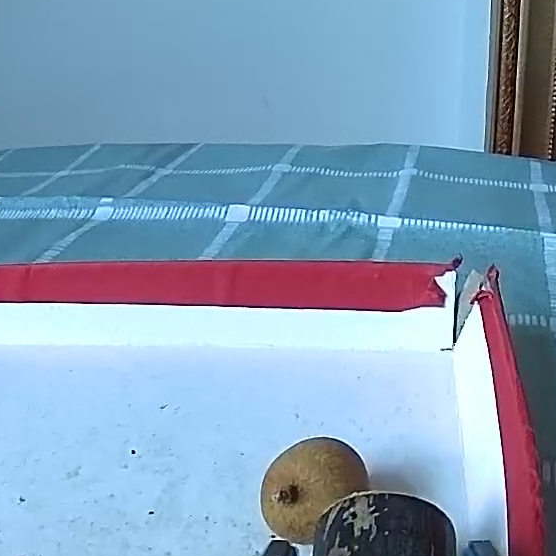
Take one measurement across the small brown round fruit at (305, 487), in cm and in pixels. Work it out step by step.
Physical size ≈ 3.0 cm
Endpoints: (267, 524), (348, 446)
Size in the image = √((348 − 267)² + (524 − 446)²) = 112 px
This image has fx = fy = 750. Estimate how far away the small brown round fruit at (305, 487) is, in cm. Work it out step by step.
Distance from the camera = focal length × physical size / size in the image = 750 × 3.0 / 112 = 20.1 cm
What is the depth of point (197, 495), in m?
0.221
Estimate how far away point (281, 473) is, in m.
0.198
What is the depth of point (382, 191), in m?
0.475
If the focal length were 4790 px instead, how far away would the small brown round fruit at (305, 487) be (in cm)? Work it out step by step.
Distance from the camera = focal length × physical size / size in the image = 4790 × 3.0 / 112 = 128.3 cm
